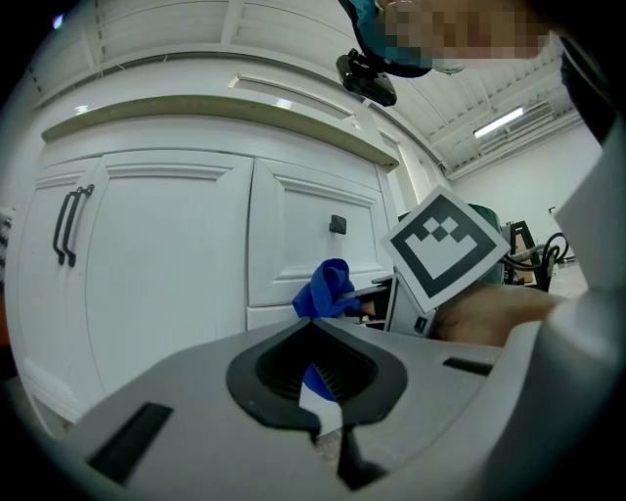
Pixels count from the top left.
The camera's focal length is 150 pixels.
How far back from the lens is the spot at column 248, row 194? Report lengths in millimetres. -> The estimated depth of the spot at column 248, row 194 from the camera is 196 millimeters.
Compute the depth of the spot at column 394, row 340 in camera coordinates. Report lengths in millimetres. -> From the viewpoint of this photo, the spot at column 394, row 340 is 70 millimeters away.
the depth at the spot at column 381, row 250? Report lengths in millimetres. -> The estimated depth of the spot at column 381, row 250 from the camera is 298 millimeters.
